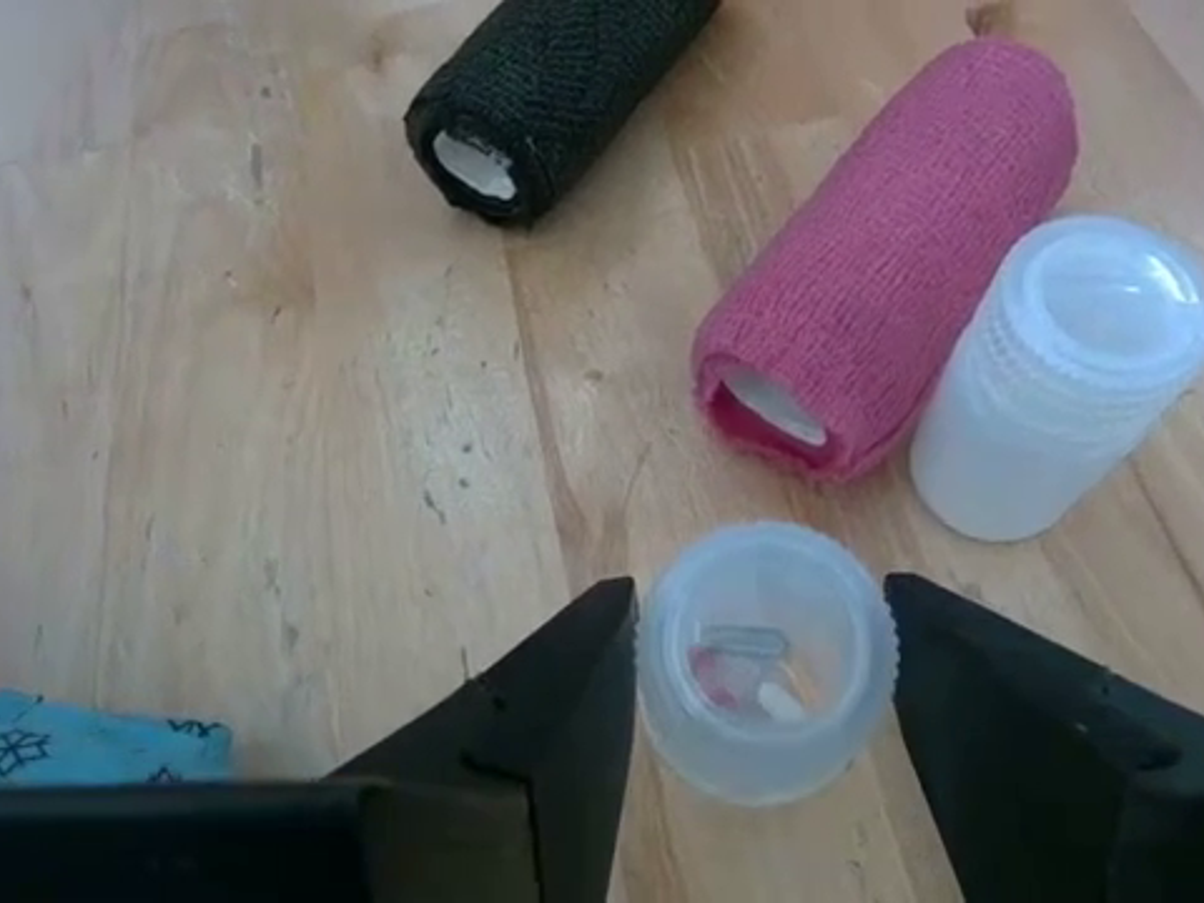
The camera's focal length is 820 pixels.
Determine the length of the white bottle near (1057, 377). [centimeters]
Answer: That's around 6.3cm.
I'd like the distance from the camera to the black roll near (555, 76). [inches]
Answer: I'd estimate 7.2in.
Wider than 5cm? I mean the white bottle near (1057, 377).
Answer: no
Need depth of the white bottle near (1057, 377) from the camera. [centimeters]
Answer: 11.6cm from the camera.
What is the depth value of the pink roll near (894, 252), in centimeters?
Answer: Roughly 15.3cm.
